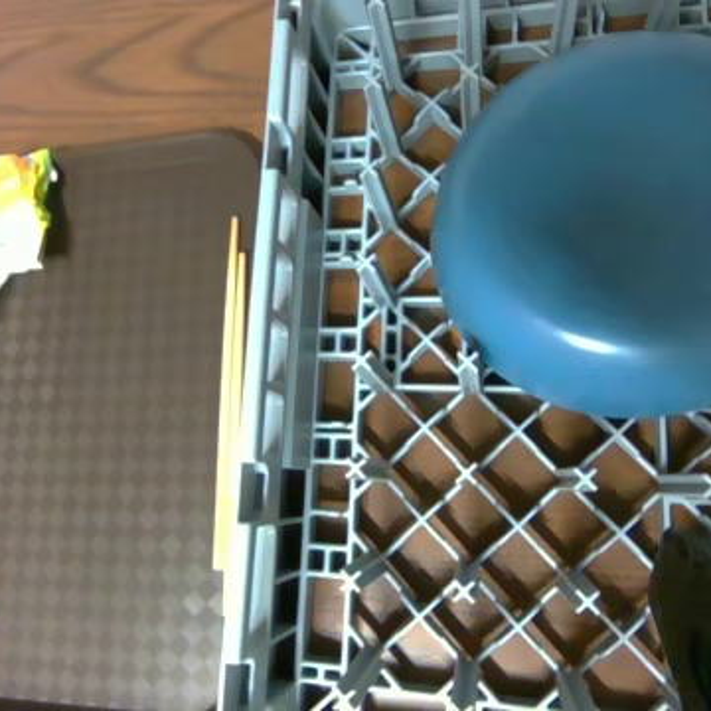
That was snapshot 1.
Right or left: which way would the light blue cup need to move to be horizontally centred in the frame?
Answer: left
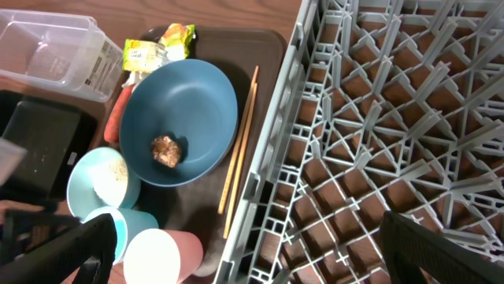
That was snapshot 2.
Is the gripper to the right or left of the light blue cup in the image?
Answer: right
